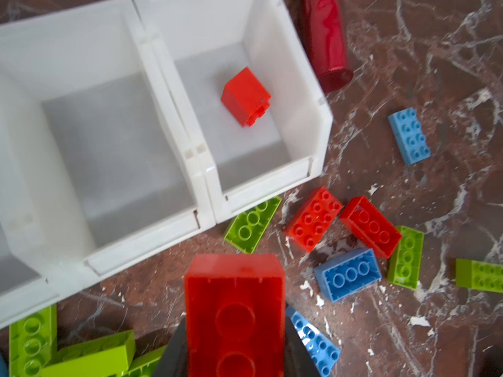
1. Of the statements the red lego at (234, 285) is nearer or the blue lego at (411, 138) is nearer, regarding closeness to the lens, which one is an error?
the blue lego is nearer
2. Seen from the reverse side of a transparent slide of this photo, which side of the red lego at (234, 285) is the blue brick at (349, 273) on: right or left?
left
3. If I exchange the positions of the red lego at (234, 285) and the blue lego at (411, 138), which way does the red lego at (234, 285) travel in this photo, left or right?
right
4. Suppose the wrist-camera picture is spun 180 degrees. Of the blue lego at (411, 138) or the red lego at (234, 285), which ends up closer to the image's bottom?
the blue lego
